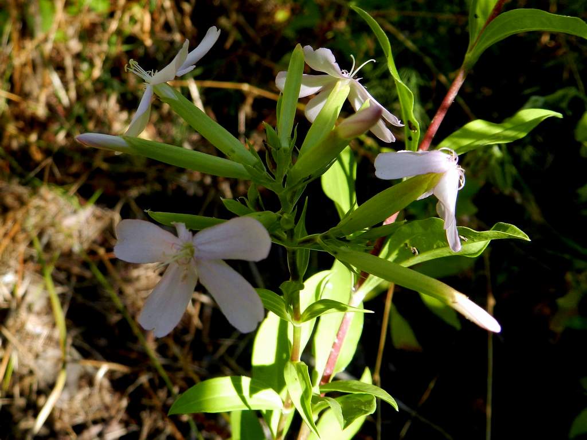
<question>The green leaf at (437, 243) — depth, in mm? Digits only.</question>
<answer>133</answer>
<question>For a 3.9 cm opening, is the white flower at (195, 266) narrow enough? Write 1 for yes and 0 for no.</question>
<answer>1</answer>
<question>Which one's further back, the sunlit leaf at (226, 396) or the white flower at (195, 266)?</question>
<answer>sunlit leaf</answer>
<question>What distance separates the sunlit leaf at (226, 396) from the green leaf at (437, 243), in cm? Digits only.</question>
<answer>5.1</answer>
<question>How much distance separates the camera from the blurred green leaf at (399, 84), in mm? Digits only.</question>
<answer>136</answer>
